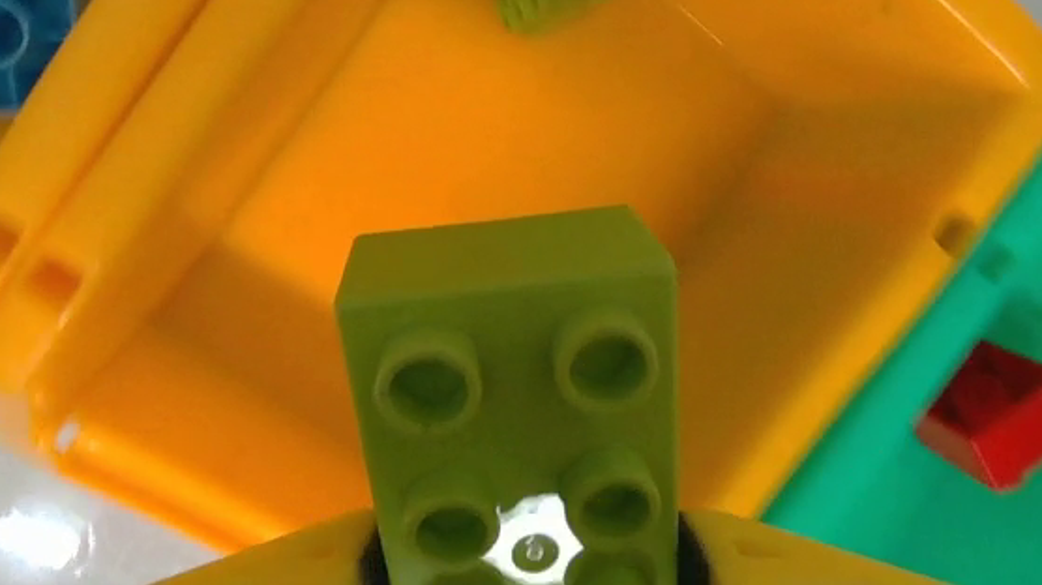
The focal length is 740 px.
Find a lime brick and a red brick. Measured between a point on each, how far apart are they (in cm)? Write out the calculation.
Lime brick: pixel (508, 368), depth: about 7.4 cm
Red brick: pixel (1001, 415), depth: about 19.1 cm
Difference in the image plane: about 13.0 cm
Depth difference = 19.1 - 7.4 = 11.7 cm
Distance = sqrt(difference in the image plane^2 + depth difference^2) = sqrt(13.0^2 + 11.7^2) = 17.5 cm
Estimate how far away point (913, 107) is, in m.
0.142
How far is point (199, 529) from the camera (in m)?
0.156
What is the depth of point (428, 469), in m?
0.077
